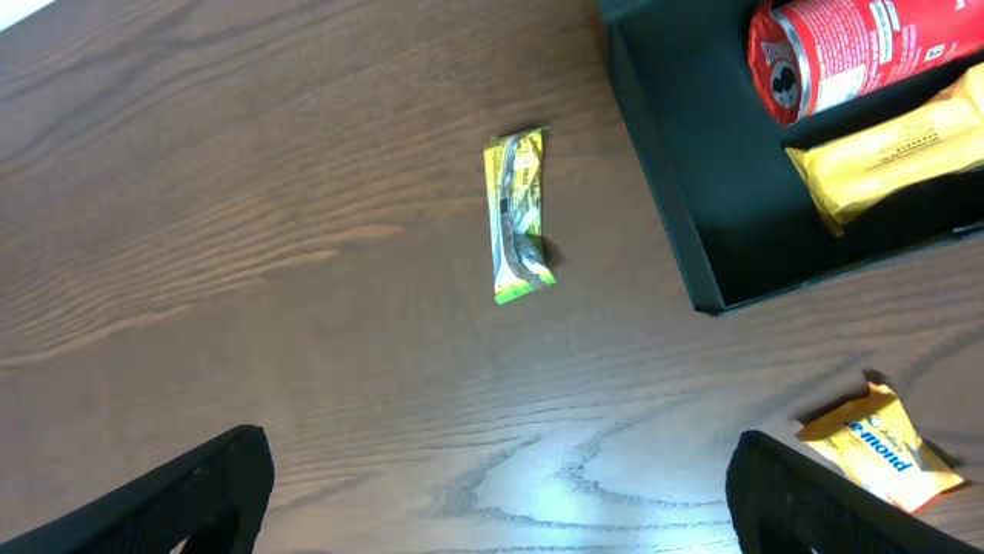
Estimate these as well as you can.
<question>How far is the fingertip position from the box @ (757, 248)?
(A) 94.4 centimeters
(B) 17.1 centimeters
(C) 30.2 centimeters
(D) 53.4 centimeters</question>
<answer>C</answer>
<question>Give me the depth of the green packet @ (514, 153).
(A) 15.8 centimeters
(B) 76.5 centimeters
(C) 7.2 centimeters
(D) 34.8 centimeters</question>
<answer>D</answer>
<question>How much left-right adjustment before the fingers are lined up with the yellow snack packet @ (863, 436)?
(A) 22.1 centimeters to the left
(B) 22.1 centimeters to the right</question>
<answer>B</answer>
